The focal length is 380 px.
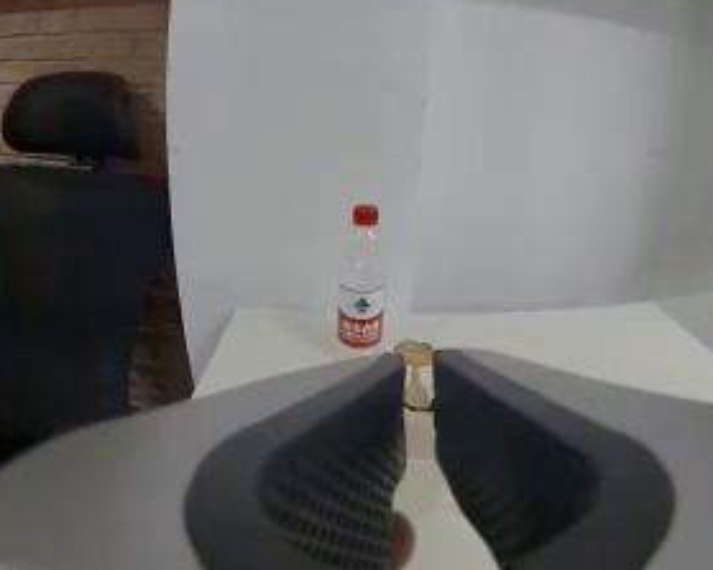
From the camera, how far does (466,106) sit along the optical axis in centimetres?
64.7

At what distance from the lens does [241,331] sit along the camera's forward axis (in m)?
0.610

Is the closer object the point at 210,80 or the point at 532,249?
the point at 210,80

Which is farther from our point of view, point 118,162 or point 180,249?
point 118,162

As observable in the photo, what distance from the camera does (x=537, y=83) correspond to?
617 millimetres

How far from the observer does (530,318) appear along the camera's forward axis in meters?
0.649

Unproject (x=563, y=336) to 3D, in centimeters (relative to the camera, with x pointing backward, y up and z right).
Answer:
(-59.9, -9.8, 33.4)

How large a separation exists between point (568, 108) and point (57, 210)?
3.358 ft

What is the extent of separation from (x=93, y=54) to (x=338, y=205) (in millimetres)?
628

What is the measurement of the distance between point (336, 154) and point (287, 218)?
4.88 inches

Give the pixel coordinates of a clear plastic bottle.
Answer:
[364, 279]

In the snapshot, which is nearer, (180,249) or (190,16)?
(190,16)

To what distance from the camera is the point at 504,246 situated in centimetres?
78.6

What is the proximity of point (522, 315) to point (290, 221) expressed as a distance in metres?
0.427

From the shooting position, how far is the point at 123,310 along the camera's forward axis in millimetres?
657

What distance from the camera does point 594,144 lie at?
671 millimetres

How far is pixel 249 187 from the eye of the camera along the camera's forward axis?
21.72 inches

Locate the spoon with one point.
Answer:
(417, 366)

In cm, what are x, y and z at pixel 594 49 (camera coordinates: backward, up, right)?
(-57.6, 44.1, 47.5)
